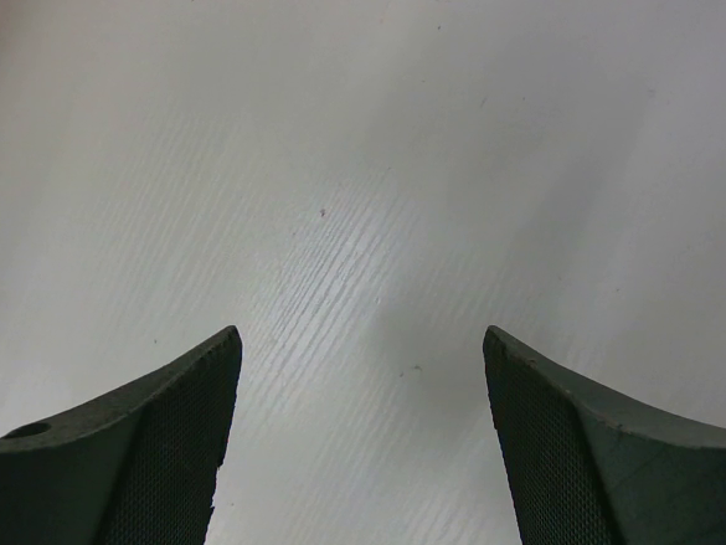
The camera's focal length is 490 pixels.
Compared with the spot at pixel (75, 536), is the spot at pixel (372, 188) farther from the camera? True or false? True.
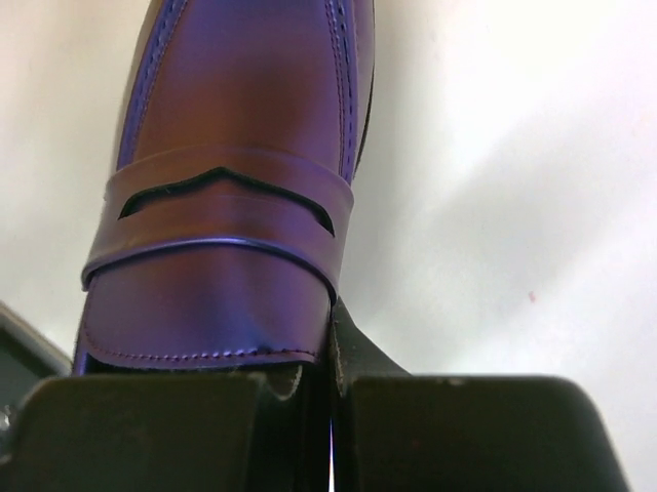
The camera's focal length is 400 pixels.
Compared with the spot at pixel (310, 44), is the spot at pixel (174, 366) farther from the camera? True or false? False.
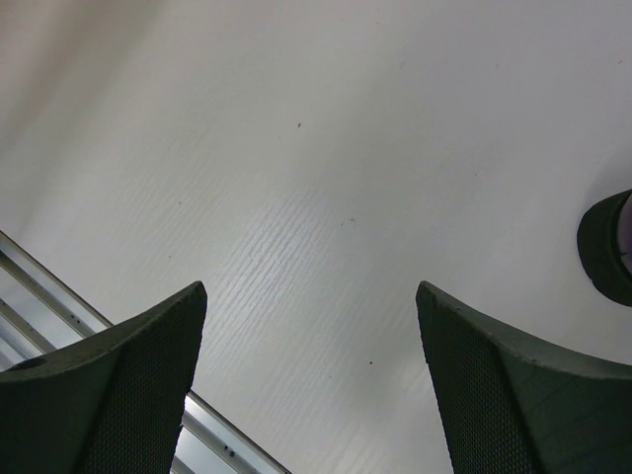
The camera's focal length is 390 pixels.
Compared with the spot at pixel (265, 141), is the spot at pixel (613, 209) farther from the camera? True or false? False.
